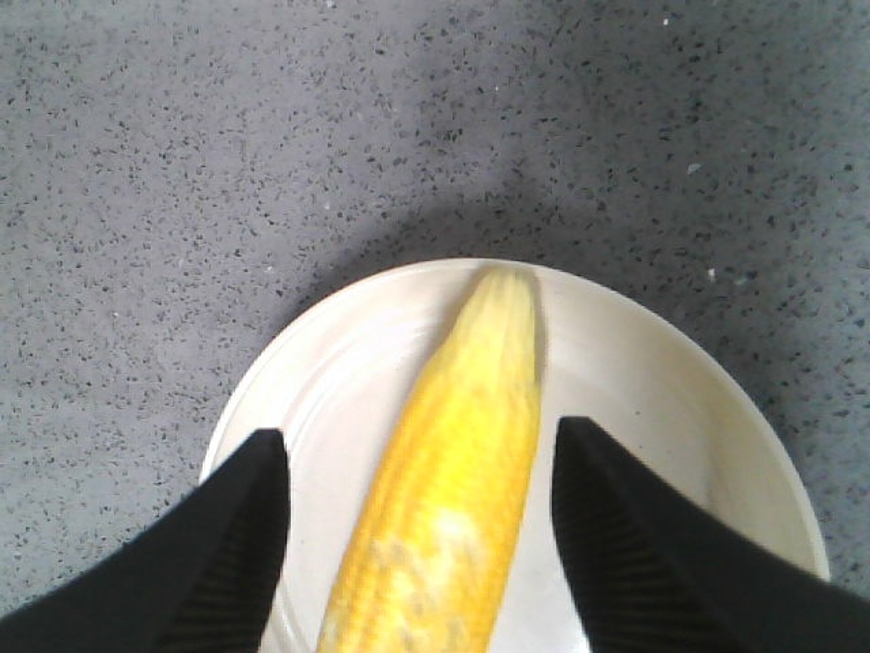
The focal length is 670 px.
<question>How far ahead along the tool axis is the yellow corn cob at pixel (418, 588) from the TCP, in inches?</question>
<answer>1.2 in.</answer>
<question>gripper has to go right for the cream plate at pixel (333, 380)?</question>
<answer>No.</answer>
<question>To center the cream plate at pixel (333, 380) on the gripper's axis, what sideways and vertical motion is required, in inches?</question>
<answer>1.1 in left, 1.4 in down.</answer>
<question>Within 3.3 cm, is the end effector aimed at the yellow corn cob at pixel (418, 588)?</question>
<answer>No.</answer>
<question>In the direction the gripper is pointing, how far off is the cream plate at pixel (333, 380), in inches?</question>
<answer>3.8 in.</answer>
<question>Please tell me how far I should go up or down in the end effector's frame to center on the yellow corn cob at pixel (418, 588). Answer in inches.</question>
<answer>2.4 in down.</answer>
